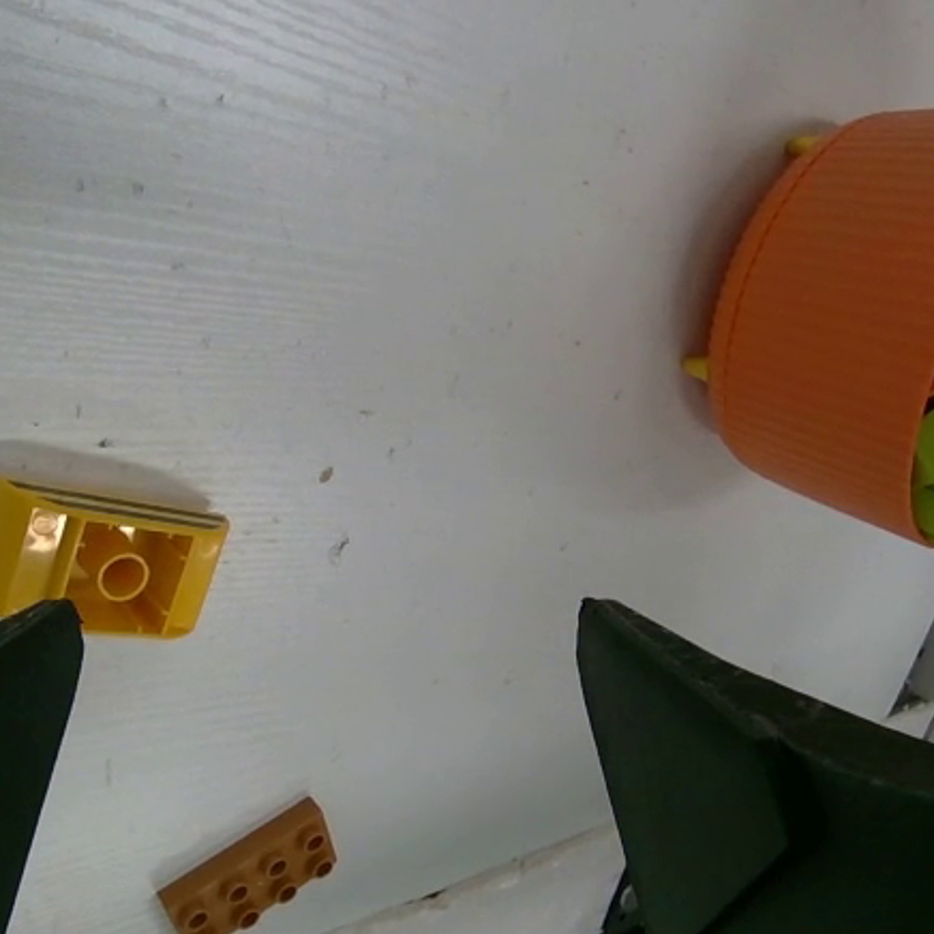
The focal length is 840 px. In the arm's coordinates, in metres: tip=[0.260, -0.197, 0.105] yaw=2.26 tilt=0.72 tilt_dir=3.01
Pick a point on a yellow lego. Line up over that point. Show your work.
Yellow lego: pixel (99, 564)
Spot straight below the gripper: (137, 462)
Offset right in the picture ≈ -0.018 m
Offset up in the picture ≈ -0.017 m
Picture right, in the arm's axes = (cos(yaw), sin(yaw)) = (cos(2.26), sin(2.26)) = (-0.636, 0.772)
Picture up, in the arm's axes = (-sin(yaw), cos(yaw)) = (-0.772, -0.636)
Move = offset right × picture right + offset up × picture up = -0.018 × (-0.636, 0.772) + (-0.017) × (-0.772, -0.636) = (0.025, -0.003) m
New position = tip + move = (0.260, -0.197) + (0.025, -0.003) = (0.285, -0.200) m
Distance to move = √(0.025² + (-0.003)²) = 0.025 m
Lined up already (within 0.02 m)? 0.025 ≥ 0.02, so no
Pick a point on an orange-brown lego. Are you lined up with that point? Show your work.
Orange-brown lego: pixel (245, 877)
Spot straight below the gripper: (137, 462)
Offset right in the picture ≈ 0.020 m
Offset up in the picture ≈ -0.161 m
Picture right, in the arm's axes = (cos(yaw), sin(yaw)) = (cos(2.26), sin(2.26)) = (-0.636, 0.772)
Picture up, in the arm's axes = (-sin(yaw), cos(yaw)) = (-0.772, -0.636)
Move = offset right × picture right + offset up × picture up = 0.020 × (-0.636, 0.772) + (-0.161) × (-0.772, -0.636) = (0.112, 0.118) m
New position = tip + move = (0.260, -0.197) + (0.112, 0.118) = (0.372, -0.079) m
Distance to move = √(0.112² + 0.118²) = 0.163 m
Lined up (within 0.02 m)? 0.163 ≥ 0.02, so no
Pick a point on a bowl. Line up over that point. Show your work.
Bowl: pixel (832, 322)
Spot straight below the gripper: (137, 462)
Offset right in the picture ≈ 0.213 m
Offset up in the picture ≈ 0.024 m
Picture right, in the arm's axes = (cos(yaw), sin(yaw)) = (cos(2.26), sin(2.26)) = (-0.636, 0.772)
Picture up, in the arm's axes = (-sin(yaw), cos(yaw)) = (-0.772, -0.636)
Move = offset right × picture right + offset up × picture up = 0.213 × (-0.636, 0.772) + 0.024 × (-0.772, -0.636) = (-0.154, 0.149) m
New position = tip + move = (0.260, -0.197) + (-0.154, 0.149) = (0.106, -0.048) m
Distance to move = √((-0.154)² + 0.149²) = 0.214 m
Lined up already (within 0.02 m)? 0.214 ≥ 0.02, so no
